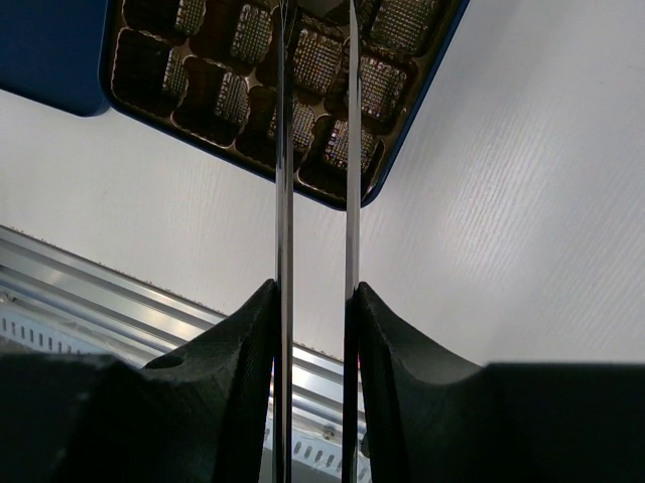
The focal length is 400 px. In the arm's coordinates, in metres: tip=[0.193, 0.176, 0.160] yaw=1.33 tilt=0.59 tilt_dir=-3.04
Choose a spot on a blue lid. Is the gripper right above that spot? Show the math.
Blue lid: at (50, 37)
Spot straight below the gripper: (365, 203)
Offset right in the picture ≈ -0.238 m
Offset up in the picture ≈ 0.115 m
Picture right, in the arm's axes = (cos(yaw), sin(yaw)) = (cos(1.33), sin(1.33)) = (0.238, 0.971)
Picture up, in the arm's axes = (-sin(yaw), cos(yaw)) = (-0.971, 0.238)
Move = offset right * picture right + offset up * picture up = -0.238 * (0.238, 0.971) + 0.115 * (-0.971, 0.238) = (-0.168, -0.204) m
Target = tip + move = (0.193, 0.176) + (-0.168, -0.204) = (0.025, -0.028) m
Distance to move = sqrt((-0.168)^2 + (-0.204)^2) = 0.264 m
Lined up (within 0.02 m)? 0.264 >= 0.02, so no
